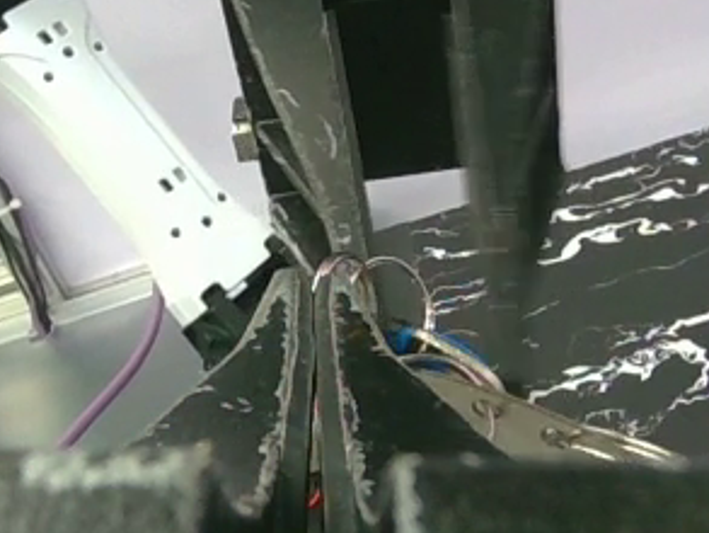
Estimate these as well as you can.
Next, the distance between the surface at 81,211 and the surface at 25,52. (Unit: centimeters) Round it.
36
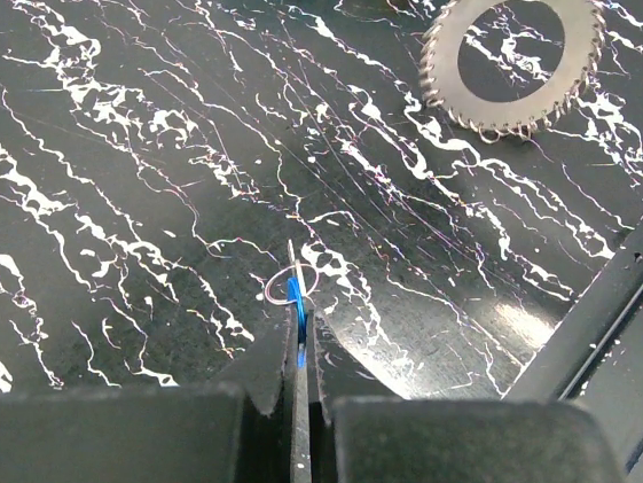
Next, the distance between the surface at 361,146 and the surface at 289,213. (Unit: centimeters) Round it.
10
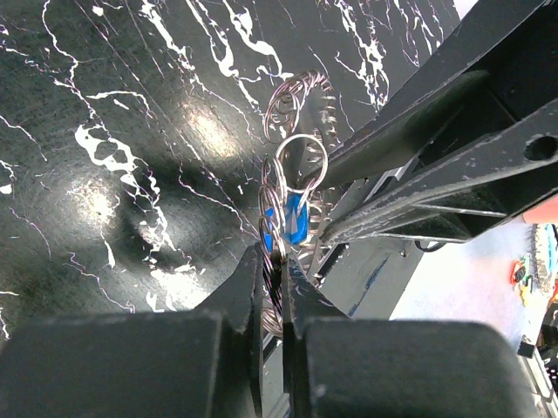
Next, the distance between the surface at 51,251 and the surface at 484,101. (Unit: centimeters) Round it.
26
